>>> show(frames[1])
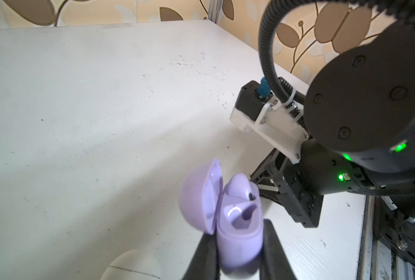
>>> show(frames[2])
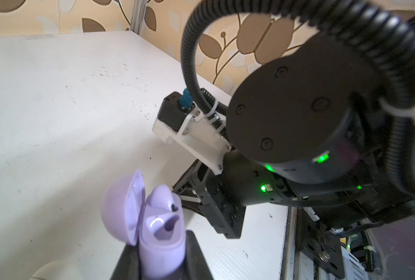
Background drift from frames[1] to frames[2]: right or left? Left.
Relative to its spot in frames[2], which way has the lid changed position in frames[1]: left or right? Right.
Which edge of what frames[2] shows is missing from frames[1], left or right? Right.
